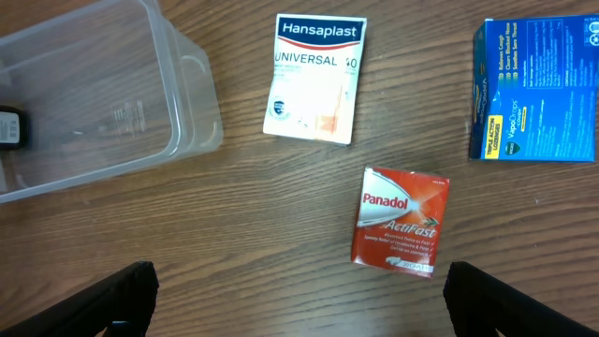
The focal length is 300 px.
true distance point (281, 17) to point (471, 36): 16.9 cm
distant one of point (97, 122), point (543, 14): point (97, 122)
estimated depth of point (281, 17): 26.3 cm
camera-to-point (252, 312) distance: 32.3 cm
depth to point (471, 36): 26.7 cm
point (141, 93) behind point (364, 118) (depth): 5.1 cm
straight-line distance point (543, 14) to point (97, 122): 46.0 cm
